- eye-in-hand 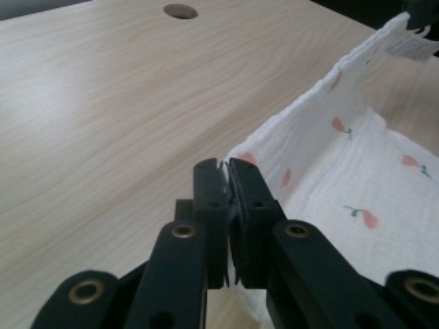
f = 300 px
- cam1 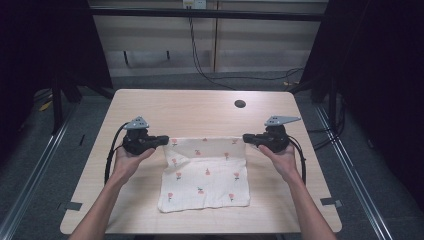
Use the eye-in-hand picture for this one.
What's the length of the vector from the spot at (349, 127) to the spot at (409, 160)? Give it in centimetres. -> Approximately 6.2 cm
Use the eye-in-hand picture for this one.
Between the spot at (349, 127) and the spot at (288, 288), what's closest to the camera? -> The spot at (288, 288)
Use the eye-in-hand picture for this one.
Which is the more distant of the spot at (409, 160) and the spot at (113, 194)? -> The spot at (409, 160)
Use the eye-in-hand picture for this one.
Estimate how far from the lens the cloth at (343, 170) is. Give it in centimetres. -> Approximately 26.8 cm
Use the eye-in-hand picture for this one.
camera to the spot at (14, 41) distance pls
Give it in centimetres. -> Approximately 29.7 cm
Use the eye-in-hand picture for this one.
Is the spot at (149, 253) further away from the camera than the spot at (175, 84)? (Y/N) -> N
